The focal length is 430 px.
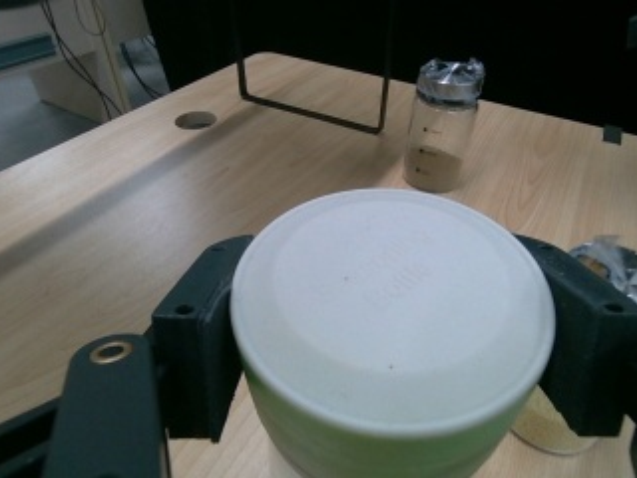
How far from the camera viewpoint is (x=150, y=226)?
43.9 cm

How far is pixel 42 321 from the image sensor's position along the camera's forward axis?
0.349 meters

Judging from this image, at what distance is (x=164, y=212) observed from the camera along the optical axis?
45.6 centimetres

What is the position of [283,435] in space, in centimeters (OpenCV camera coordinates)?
(-0.6, 3.4, 7.6)

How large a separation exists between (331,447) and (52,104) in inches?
93.97

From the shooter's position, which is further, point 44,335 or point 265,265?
point 44,335

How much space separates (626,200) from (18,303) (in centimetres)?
60.9

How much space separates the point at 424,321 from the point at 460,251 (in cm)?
1.9

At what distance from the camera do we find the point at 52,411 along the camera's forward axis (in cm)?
6.7

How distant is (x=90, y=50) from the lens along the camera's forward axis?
155.7cm

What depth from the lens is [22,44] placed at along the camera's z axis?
1.388 metres

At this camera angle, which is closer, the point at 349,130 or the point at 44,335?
the point at 44,335

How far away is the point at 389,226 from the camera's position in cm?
9.1

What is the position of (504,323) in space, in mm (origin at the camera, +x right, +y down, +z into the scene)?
(32, 15, 74)

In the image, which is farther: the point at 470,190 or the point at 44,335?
the point at 470,190

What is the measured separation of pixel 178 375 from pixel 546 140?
2.026 ft

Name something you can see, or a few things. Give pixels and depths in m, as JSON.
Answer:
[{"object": "jar", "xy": [393, 309], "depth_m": 0.076}]

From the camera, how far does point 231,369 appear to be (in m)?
0.086
